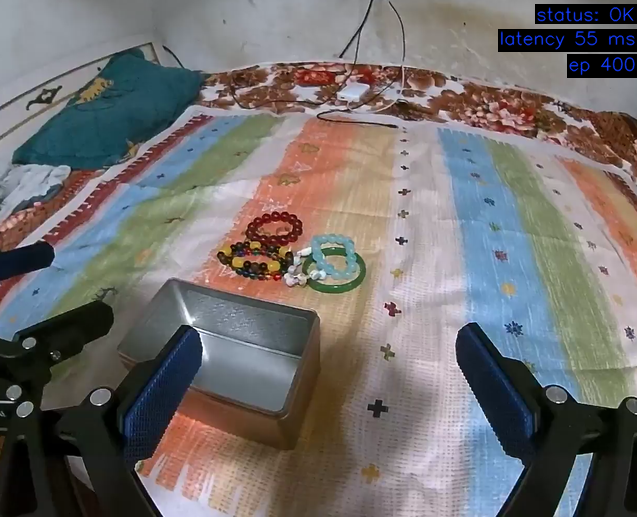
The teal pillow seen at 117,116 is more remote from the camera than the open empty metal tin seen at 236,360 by 37.4 cm.
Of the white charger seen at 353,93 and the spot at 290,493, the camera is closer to the spot at 290,493.
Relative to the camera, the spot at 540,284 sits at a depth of 33.6 cm.
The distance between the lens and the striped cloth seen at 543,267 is 35.7 cm.
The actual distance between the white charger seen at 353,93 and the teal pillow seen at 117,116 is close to 68.7 cm.
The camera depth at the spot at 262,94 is 90.0 cm.
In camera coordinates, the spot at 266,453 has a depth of 21.2 cm.
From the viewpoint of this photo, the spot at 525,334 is 28.6 cm away.
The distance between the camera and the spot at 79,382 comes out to 23.9 cm.
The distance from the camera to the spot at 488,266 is 36.2 cm.
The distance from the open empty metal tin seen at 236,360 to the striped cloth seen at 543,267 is 39.6 cm.
